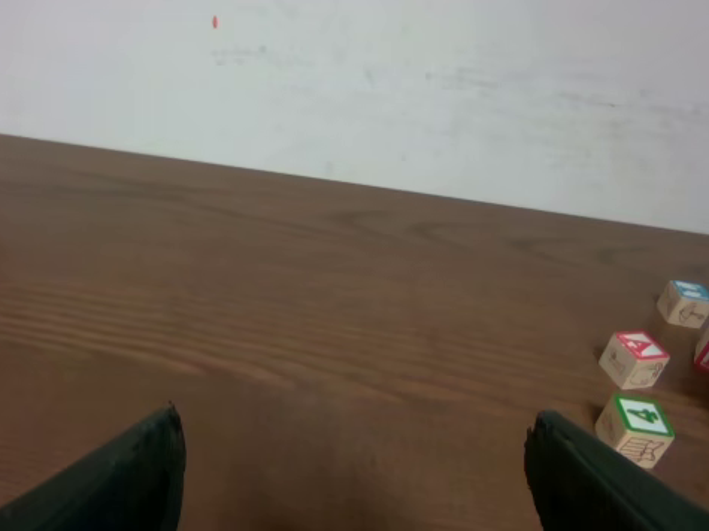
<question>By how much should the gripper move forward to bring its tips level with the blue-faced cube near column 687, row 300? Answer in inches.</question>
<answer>11.5</answer>
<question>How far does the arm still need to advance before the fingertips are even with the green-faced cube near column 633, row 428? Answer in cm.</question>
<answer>14.3</answer>
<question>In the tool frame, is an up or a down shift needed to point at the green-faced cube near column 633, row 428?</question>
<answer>down</answer>
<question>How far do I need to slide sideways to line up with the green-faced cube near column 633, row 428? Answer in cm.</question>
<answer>16.4 to the right</answer>
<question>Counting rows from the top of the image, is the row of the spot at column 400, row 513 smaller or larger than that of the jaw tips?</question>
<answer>larger</answer>
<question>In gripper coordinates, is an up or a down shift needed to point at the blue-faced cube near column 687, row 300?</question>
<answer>down</answer>
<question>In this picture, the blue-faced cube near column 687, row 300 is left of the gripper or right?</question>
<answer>right</answer>
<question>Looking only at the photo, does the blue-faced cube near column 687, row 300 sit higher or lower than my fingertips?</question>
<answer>higher</answer>
